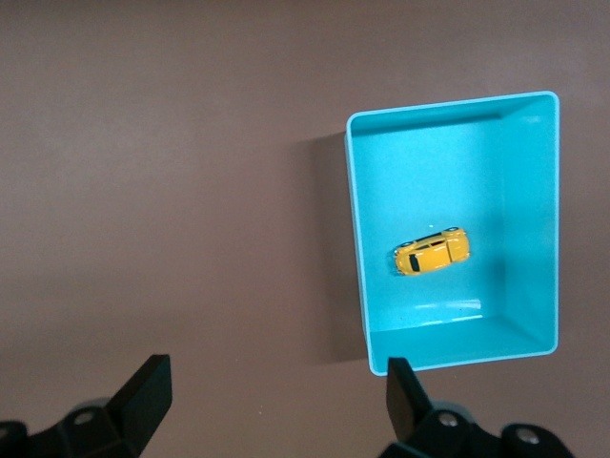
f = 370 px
Do you know how wide the yellow beetle car at 432,253 is?
[A] 2.2 centimeters [B] 10.5 centimeters [C] 1.0 centimeters [D] 4.8 centimeters
Answer: [D] 4.8 centimeters
Report the longest visible dimension of the yellow beetle car at 432,253.
[A] 19.2 centimeters [B] 10.6 centimeters
Answer: [B] 10.6 centimeters
From the camera, how far is the turquoise bin at 358,239?
[A] 43.1 centimeters [B] 83.5 centimeters
Answer: [A] 43.1 centimeters
Looking at this photo, what's the depth of the yellow beetle car at 432,253?
[A] 51.1 centimeters [B] 81.4 centimeters
Answer: [A] 51.1 centimeters
